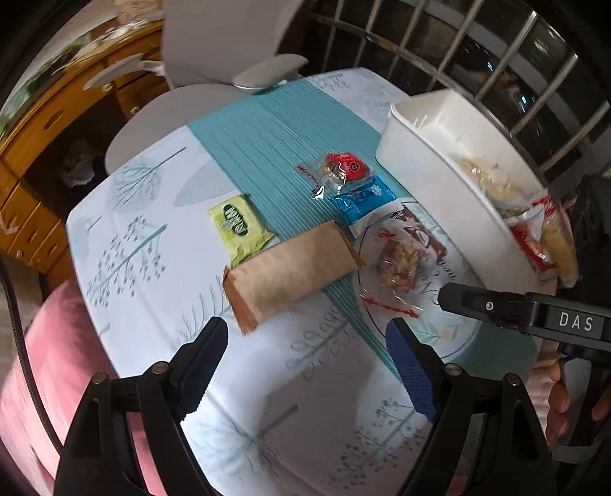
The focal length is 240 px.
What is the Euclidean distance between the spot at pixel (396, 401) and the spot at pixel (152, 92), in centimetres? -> I get 109.5 cm.
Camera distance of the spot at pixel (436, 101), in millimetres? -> Depth: 283 mm.
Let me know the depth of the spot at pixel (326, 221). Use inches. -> It's roughly 9.9 in from the lens.
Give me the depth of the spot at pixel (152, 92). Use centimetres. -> Looks like 57.9 cm.
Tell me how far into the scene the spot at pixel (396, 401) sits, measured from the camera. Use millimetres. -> About 197 mm.
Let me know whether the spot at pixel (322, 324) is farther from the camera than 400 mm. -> No.
